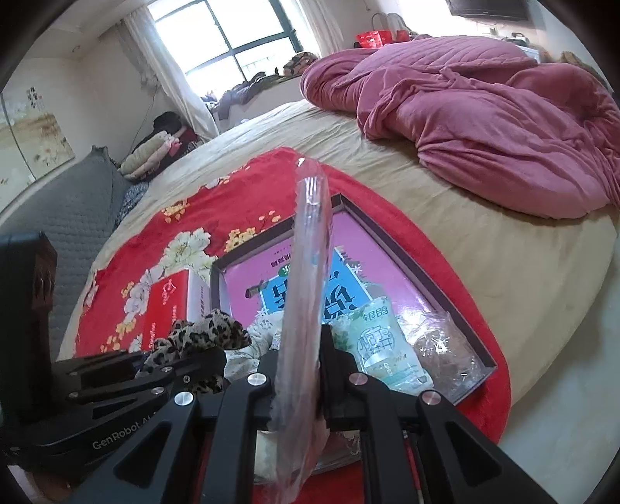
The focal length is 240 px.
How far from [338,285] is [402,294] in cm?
7.4

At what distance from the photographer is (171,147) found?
1500mm

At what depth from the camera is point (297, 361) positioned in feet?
0.229

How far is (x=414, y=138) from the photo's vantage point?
0.372 m

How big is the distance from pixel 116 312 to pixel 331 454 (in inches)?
22.47

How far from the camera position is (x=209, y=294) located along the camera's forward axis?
295 mm

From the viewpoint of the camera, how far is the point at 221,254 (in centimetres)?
41.7

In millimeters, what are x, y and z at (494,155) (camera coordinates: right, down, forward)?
(262, -162, 227)

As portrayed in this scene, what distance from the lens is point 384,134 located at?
1.544 ft

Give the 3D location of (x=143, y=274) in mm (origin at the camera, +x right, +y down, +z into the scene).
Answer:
(-406, 9, 490)

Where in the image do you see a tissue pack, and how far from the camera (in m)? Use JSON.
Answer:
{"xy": [381, 341], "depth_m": 0.139}

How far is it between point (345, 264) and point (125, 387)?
25.6 cm

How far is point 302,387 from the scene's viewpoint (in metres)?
0.068

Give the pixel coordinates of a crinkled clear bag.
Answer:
(441, 345)

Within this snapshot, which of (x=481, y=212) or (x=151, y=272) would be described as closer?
(x=481, y=212)

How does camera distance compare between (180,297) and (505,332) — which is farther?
(180,297)

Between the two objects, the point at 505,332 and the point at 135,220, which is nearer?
the point at 505,332

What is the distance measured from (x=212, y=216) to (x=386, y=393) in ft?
1.789

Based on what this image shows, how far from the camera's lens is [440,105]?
26.8 cm
